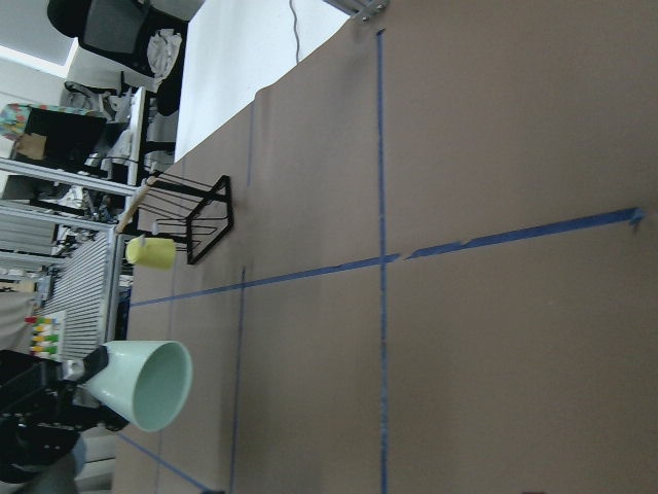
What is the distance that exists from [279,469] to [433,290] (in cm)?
41.3

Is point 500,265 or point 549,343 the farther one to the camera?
point 500,265

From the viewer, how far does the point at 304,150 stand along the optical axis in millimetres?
823

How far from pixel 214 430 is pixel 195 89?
1.197 m

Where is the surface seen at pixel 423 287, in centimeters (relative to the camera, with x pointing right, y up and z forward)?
(11.0, -5.0, 56.4)

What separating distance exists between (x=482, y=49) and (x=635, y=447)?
16.71 inches

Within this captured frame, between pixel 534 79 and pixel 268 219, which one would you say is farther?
pixel 268 219

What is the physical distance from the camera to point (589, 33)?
44.5 centimetres

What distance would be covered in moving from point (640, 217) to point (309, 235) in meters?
0.480

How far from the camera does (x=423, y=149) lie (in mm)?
596

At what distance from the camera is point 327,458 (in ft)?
2.162

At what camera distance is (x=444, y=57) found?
0.590 metres

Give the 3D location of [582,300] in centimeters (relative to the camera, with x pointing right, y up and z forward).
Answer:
(22.1, -4.8, 41.6)

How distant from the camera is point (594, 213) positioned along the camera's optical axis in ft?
1.373

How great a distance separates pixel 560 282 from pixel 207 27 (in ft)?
5.319

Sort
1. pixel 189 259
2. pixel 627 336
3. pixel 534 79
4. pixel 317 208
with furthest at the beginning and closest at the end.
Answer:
pixel 189 259, pixel 317 208, pixel 534 79, pixel 627 336

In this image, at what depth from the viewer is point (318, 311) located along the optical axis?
2.383 feet

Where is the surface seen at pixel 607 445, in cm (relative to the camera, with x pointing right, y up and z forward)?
(22.4, -16.2, 38.3)

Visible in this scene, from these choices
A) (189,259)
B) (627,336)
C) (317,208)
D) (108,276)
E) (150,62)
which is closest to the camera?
(627,336)

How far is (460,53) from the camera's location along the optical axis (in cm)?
57.1

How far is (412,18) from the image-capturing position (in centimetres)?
64.7

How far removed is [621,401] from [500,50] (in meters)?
0.372
